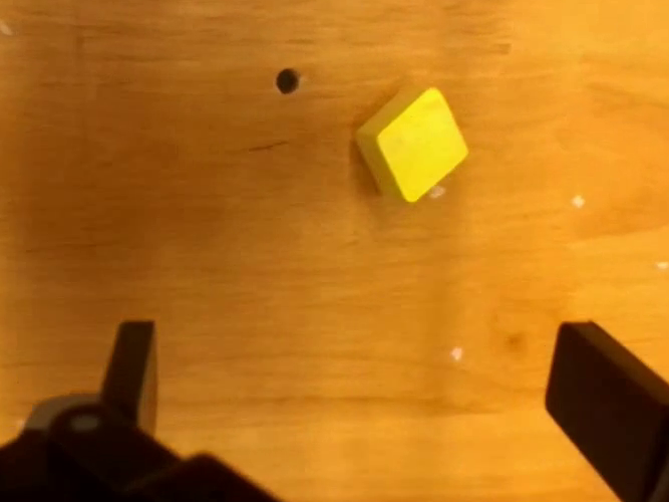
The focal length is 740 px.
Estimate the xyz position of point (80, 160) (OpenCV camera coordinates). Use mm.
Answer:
(-99, -36, 279)

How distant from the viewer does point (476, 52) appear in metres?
0.31

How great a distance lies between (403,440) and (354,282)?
2.95 inches

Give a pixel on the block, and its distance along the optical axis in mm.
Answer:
[416,146], 279 mm

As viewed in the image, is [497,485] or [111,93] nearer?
[111,93]

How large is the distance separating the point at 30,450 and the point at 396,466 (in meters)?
0.24

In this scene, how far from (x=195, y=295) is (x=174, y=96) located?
79 millimetres

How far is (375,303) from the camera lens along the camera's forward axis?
31.4cm

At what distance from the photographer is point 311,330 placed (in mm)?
310

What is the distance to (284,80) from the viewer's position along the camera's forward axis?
296 mm

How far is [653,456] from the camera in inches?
5.24

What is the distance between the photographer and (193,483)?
0.09 m

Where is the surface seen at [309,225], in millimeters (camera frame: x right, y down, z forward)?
(-11, -10, 303)

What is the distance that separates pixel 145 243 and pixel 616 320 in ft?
0.67

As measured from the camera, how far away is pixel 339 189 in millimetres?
304

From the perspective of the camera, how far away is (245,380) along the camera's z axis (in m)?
0.31

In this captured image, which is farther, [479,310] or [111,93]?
[479,310]
